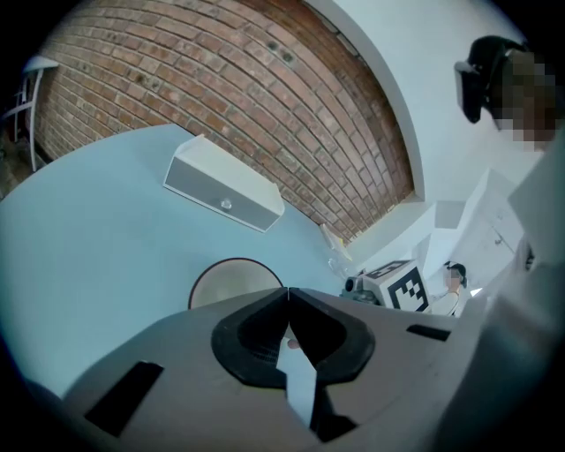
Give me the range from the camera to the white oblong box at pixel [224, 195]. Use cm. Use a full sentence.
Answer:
Seen from the camera, the white oblong box at pixel [224, 195] lies at a depth of 23.4 centimetres.
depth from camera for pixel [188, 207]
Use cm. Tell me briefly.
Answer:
The distance between the lens and pixel [188, 207] is 21.1 centimetres.
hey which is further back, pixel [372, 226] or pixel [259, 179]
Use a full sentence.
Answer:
In this photo, of pixel [372, 226] and pixel [259, 179], the more distant one is pixel [372, 226].
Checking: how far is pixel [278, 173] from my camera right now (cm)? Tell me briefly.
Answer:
Looking through the camera, pixel [278, 173] is about 55.5 centimetres away.
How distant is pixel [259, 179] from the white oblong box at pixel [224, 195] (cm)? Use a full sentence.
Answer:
As the crow flies, the white oblong box at pixel [224, 195] to pixel [259, 179] is 12.9 centimetres.
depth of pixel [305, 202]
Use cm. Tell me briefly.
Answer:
Pixel [305, 202] lies at roughly 67.3 centimetres from the camera.
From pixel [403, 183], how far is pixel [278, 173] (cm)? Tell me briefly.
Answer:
Pixel [403, 183] and pixel [278, 173] sit about 81.3 centimetres from each other.
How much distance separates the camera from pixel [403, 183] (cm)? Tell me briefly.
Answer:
In camera coordinates, pixel [403, 183] has a depth of 67.8 centimetres.
